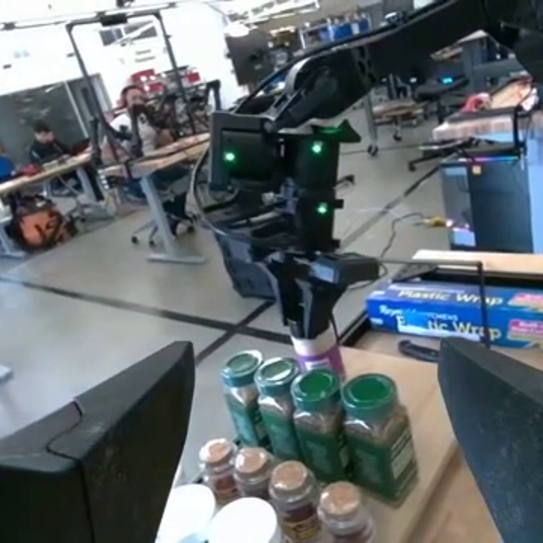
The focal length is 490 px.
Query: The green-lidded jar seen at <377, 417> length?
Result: 11.3cm.
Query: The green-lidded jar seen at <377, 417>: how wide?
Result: 5.2cm.
